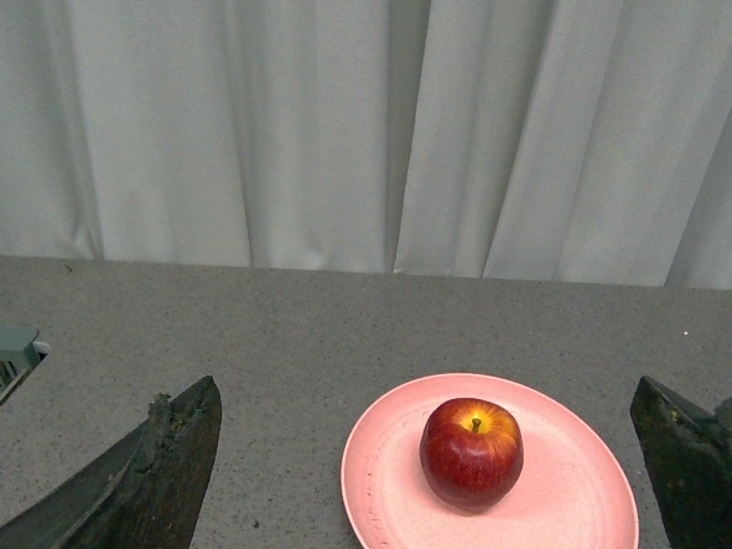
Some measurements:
If a right-to-left scan line sweeps across the photo, does it pass the gripper after or before the apple?

after

Quick one, camera's view: which side of the apple is farther from the gripper, right or left?

right

